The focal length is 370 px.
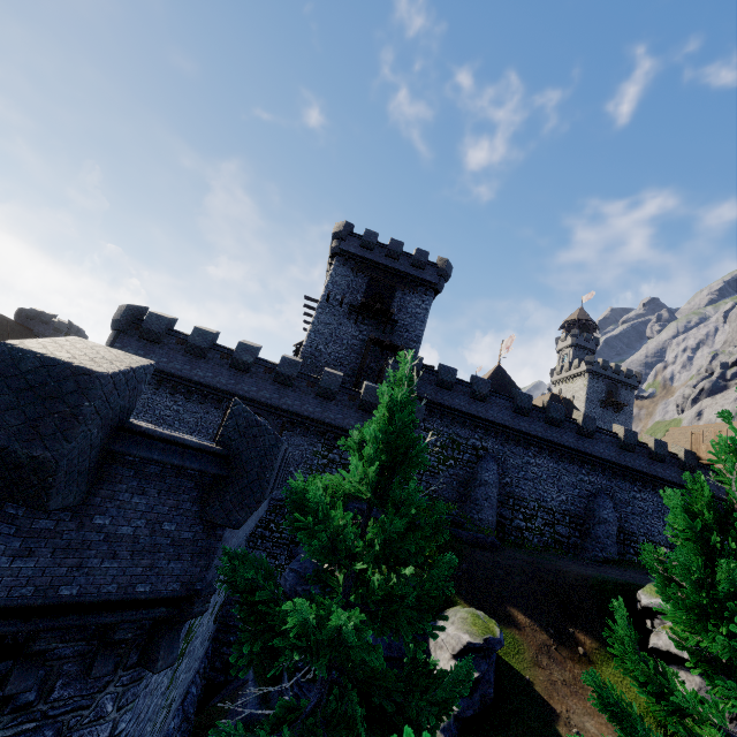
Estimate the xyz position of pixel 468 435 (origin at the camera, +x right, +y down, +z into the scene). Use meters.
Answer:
(8.09, 5.47, 29.94)

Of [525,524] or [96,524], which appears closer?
[96,524]

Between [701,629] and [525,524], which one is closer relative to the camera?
[701,629]

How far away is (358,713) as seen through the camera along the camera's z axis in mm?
5336

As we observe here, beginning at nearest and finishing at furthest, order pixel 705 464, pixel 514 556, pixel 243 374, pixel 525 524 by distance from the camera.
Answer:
pixel 514 556 → pixel 243 374 → pixel 525 524 → pixel 705 464

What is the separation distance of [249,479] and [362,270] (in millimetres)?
28310

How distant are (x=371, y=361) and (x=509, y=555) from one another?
57.3 ft

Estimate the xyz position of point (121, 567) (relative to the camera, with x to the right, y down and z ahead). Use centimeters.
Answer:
(-387, 311, 578)

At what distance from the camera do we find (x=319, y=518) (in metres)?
6.00

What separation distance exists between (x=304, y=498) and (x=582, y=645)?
56.9ft

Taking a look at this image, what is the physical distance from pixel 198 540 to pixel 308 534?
2225 mm

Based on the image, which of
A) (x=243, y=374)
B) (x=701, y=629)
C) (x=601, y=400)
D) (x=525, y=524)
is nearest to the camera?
(x=701, y=629)

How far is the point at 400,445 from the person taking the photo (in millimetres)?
7273

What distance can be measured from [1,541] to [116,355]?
9.04 ft

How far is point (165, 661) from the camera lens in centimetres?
654

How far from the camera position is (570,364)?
7281cm

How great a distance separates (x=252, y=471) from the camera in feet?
23.3

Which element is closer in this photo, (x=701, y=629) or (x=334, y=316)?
(x=701, y=629)

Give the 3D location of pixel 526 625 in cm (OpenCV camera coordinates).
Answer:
(696, 1131, 1619)

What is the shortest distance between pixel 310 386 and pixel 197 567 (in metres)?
18.7

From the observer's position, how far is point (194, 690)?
16500 mm

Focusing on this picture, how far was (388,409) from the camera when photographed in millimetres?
7562

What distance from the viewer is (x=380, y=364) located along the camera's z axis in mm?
32000
